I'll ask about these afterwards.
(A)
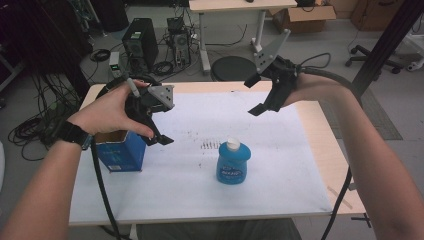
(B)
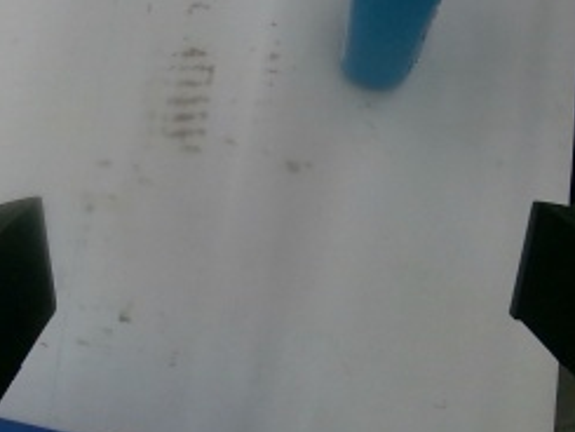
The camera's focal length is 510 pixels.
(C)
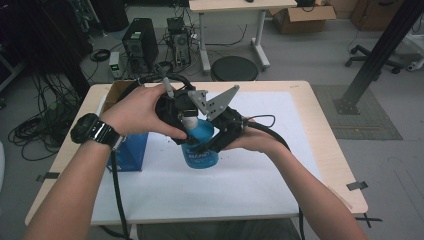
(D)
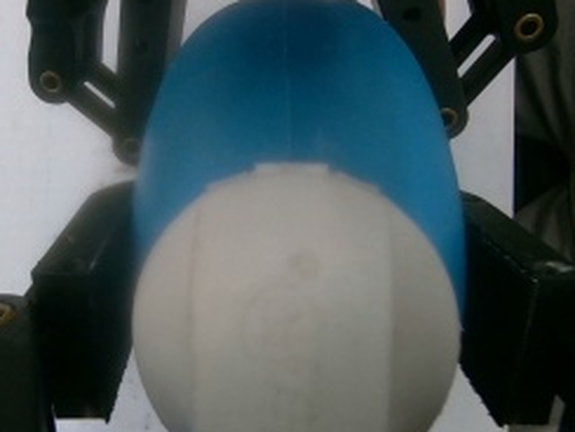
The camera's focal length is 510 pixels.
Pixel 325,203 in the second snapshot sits 0.32 metres from the camera.
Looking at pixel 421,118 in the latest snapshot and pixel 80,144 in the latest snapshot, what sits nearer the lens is pixel 421,118 in the latest snapshot.
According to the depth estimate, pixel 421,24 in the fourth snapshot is 0.10 metres from the camera.
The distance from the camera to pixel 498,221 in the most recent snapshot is 0.09 metres.
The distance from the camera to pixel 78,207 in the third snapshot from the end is 0.33 metres.
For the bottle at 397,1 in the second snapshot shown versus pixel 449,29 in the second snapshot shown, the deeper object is pixel 449,29 in the second snapshot shown.
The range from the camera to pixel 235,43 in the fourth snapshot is 0.06 metres.
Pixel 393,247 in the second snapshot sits 0.32 metres from the camera.
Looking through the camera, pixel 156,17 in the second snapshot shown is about 0.34 metres away.
